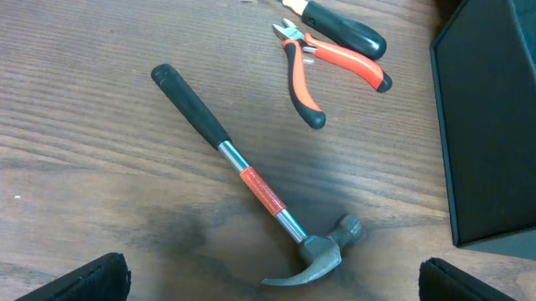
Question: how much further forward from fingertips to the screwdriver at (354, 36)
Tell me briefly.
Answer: 19.3 cm.

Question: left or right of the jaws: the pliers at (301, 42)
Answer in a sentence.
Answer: Pretty sure it's right.

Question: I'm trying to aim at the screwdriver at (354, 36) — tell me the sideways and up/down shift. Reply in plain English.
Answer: 6.4 cm right and 6.1 cm up to line up with the screwdriver at (354, 36).

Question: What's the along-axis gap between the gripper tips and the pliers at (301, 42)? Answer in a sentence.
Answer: The pliers at (301, 42) are 19.2 cm ahead.

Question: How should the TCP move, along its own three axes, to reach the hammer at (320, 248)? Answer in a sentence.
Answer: Measured from the fingertips in the gripper's own frame, the hammer at (320, 248) lies 2.5 cm right, 4.1 cm down and 5.8 cm forward.

